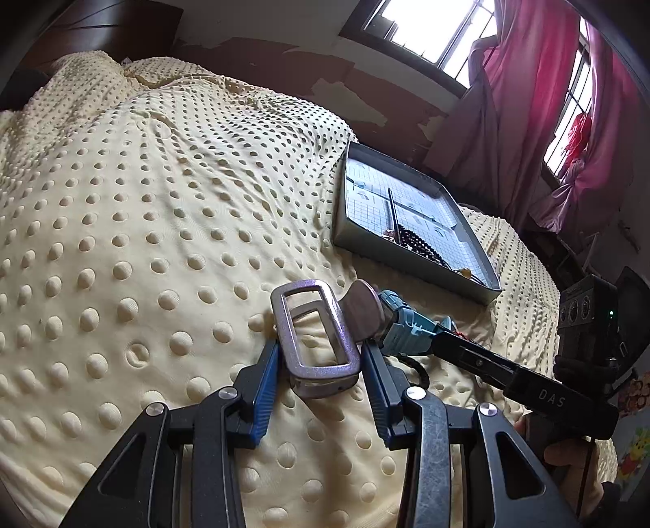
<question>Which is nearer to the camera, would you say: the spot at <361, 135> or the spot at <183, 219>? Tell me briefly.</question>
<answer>Pretty sure it's the spot at <183, 219>.</answer>
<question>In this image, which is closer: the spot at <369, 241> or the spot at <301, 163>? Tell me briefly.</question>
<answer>The spot at <369, 241> is nearer the lens.</answer>
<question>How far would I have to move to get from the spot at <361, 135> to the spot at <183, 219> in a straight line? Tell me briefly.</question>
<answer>Close to 113.9 cm.</answer>
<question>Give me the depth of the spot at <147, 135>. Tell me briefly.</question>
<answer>Its depth is about 17.6 cm.</answer>
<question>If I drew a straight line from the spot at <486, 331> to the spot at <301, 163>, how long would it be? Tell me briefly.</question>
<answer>Just about 33.7 cm.</answer>
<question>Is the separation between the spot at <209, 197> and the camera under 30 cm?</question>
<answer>Yes</answer>
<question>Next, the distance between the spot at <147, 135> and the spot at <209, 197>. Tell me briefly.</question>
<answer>I'd say 12.7 cm.</answer>
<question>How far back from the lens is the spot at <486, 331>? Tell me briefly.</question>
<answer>Estimated at 26.1 cm.</answer>
